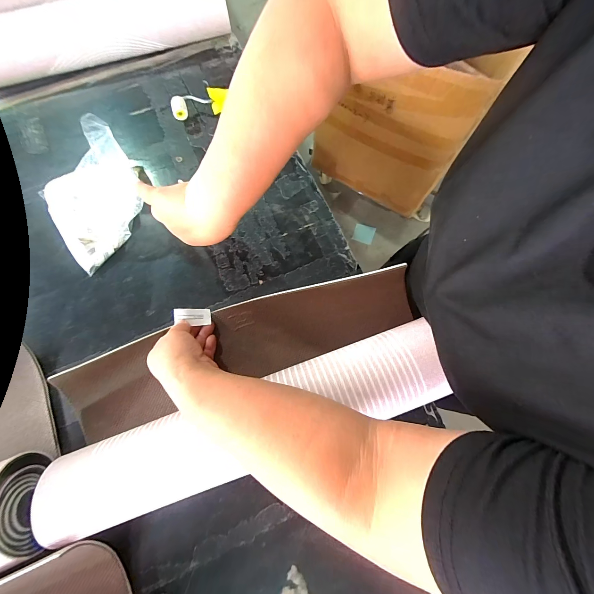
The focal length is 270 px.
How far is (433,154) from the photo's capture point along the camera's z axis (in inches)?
34.05

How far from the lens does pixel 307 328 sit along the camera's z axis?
1.291 ft

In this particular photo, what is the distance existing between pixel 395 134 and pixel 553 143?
0.808m

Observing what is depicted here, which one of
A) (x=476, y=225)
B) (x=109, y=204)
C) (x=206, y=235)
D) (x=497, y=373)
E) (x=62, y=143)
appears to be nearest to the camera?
(x=497, y=373)

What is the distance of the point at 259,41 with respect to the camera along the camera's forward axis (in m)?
0.214

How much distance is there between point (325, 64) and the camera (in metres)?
0.216

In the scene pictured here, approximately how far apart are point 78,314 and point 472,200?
0.531 m

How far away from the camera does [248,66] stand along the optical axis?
0.220 m

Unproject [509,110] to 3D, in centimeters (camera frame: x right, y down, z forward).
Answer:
(14.1, -12.4, 17.9)

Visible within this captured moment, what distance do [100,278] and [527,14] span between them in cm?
54.5

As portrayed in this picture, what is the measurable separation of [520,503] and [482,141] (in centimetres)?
23.0

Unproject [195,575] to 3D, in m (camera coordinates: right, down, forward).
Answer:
(-0.125, 0.345, 0.333)

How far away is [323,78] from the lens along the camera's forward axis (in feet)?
0.732

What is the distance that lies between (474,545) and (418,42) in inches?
12.20

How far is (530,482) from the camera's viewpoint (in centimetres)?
14.1

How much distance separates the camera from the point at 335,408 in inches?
9.93

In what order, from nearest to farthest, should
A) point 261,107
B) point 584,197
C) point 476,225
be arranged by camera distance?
point 584,197 → point 476,225 → point 261,107

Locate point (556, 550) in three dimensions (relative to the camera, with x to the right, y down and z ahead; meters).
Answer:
(0.115, 0.113, 0.120)

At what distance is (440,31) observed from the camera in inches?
6.81

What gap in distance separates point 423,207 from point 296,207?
3.632 ft

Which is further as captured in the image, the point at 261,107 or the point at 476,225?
the point at 261,107

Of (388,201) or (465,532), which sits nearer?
(465,532)

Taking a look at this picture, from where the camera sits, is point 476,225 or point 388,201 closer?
point 476,225
